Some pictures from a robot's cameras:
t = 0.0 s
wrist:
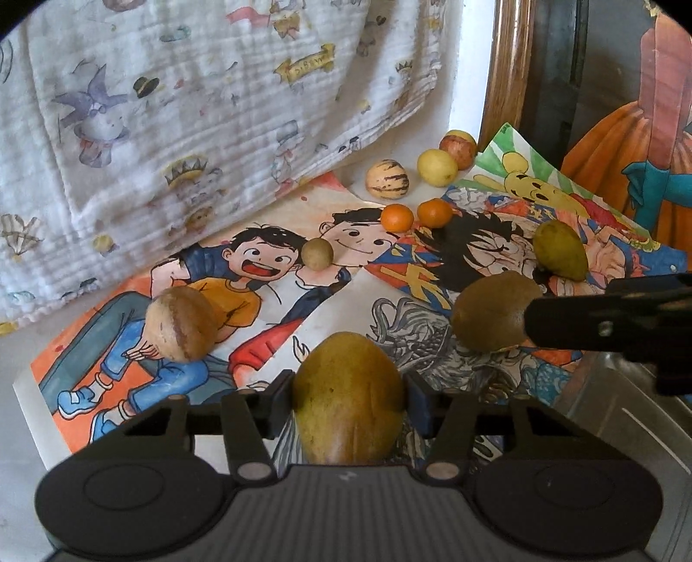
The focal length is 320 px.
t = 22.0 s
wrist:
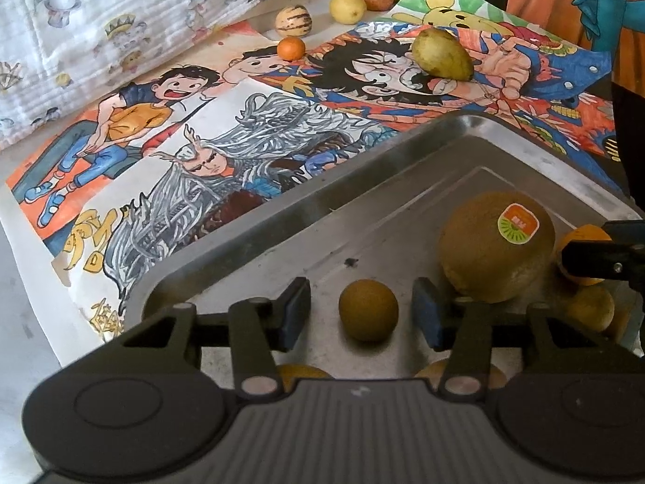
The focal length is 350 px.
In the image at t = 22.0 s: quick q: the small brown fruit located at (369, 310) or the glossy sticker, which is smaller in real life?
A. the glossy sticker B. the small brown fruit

A. the glossy sticker

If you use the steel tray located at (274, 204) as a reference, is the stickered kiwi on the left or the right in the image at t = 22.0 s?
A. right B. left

A. right

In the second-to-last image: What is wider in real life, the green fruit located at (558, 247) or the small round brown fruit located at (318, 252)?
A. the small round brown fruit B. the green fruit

B. the green fruit

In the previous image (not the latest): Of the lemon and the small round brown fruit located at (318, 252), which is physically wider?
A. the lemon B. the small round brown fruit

A. the lemon

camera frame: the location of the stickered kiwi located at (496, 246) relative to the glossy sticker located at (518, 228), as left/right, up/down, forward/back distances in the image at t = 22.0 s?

Left 11 mm / down 8 mm / back 1 mm.

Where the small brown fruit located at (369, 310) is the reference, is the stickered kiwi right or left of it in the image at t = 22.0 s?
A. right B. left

A. right

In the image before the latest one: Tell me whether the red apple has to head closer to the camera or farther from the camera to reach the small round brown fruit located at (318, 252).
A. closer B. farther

A. closer

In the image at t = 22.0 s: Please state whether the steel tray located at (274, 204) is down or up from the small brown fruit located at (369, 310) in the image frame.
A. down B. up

B. up

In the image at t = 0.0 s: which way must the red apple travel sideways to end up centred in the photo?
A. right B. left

B. left

